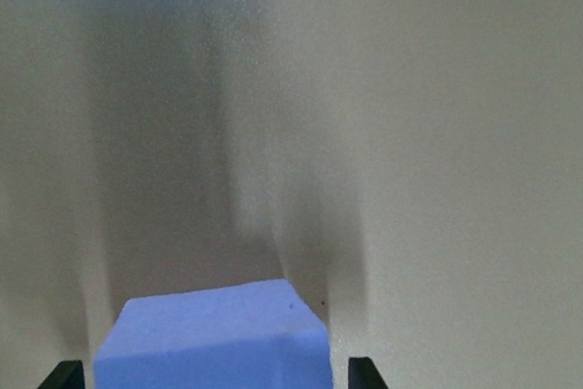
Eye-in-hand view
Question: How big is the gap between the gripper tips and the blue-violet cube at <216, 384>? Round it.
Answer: 0.05 m

